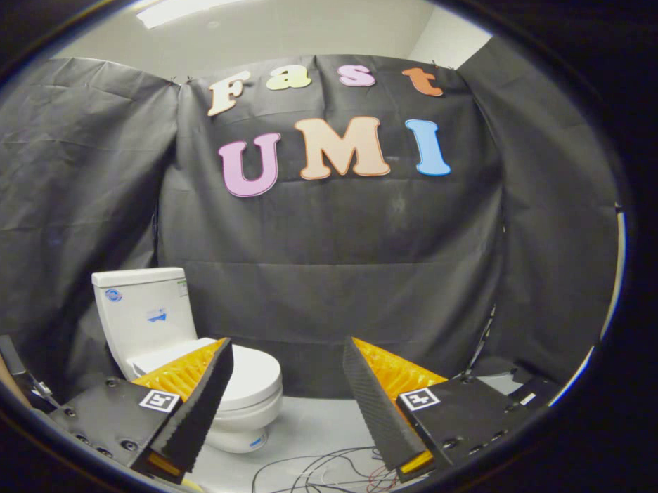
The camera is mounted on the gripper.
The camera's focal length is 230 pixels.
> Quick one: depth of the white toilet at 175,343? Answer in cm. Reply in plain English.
Estimated at 63.5 centimeters.
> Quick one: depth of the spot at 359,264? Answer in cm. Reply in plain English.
Estimated at 90.0 centimeters.
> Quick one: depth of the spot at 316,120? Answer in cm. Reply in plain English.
Estimated at 84.6 centimeters.
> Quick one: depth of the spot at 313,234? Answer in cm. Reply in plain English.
Estimated at 90.9 centimeters.
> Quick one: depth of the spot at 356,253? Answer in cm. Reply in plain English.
Estimated at 89.9 centimeters.
